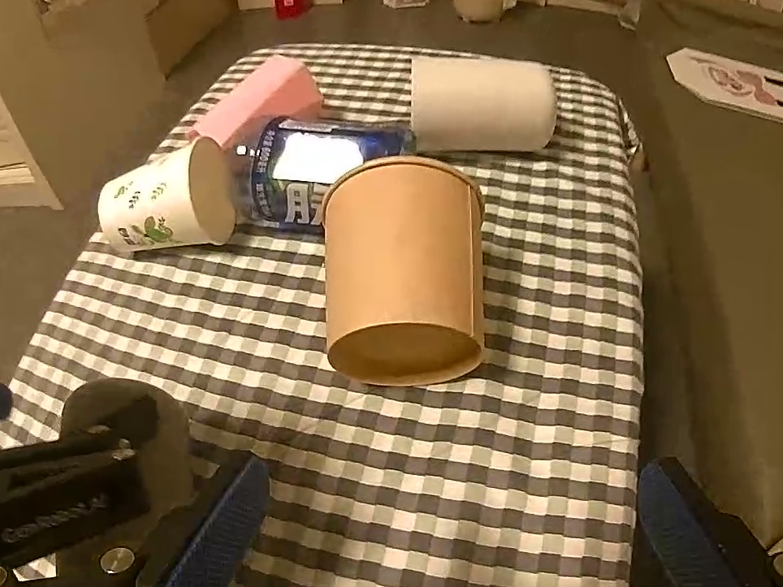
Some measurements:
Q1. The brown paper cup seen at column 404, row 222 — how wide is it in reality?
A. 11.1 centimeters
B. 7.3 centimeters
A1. B

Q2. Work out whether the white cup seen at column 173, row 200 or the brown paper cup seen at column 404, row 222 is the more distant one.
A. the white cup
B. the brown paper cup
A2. A

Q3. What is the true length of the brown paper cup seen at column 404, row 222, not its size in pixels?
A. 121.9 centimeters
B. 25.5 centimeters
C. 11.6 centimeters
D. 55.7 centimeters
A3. C

